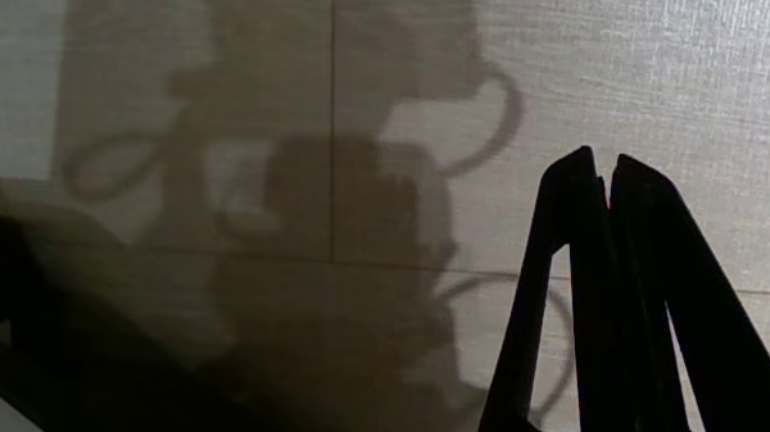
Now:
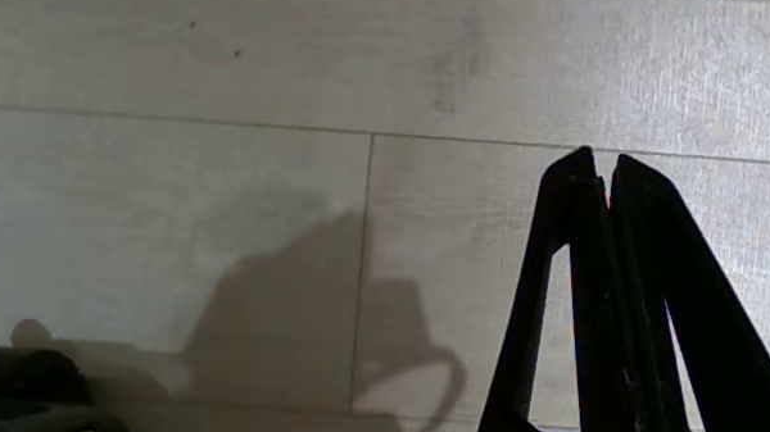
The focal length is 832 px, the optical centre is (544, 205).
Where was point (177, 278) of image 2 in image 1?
[105, 103]
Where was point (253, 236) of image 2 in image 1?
[192, 50]
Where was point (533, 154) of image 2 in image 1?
out of view
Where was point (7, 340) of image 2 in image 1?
out of view
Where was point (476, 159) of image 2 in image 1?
out of view
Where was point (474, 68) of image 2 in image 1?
out of view
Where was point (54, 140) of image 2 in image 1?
out of view
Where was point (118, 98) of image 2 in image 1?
out of view
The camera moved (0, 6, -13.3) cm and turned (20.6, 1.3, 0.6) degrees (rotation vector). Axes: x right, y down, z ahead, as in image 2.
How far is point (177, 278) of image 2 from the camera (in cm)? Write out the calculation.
Same point in image 1: (105, 103)
Lens distortion: small
With the camera's turn undone = (105, 103) rotated by (-20.6, -1.3, -0.6) degrees = (71, 412)
Shift in y = 412 - 278 = 134 px
Pixels from centre = 412 - 205 = 207 px
Depth = (focal length * move down - pixels from centre * move ahead) / shift = (832 * 6 - 207 * (-13.3)) / 134 = (4992 - (-2753.1)) / 134 = 7745.1 / 134 = 57.8 cm
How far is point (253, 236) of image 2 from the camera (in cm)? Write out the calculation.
Same point in image 1: (192, 50)
Lens distortion: small
With the camera's turn undone = (192, 50) rotated by (-20.6, -1.3, -0.6) degrees = (170, 356)
Shift in y = 356 - 236 = 120 px
Pixels from centre = 356 - 205 = 151 px
Depth = (focal length * move down - pixels from centre * move ahead) / shift = (832 * 6 - 151 * (-13.3)) / 120 = (4992 - (-2008.3)) / 120 = 7000.3 / 120 = 58.3 cm
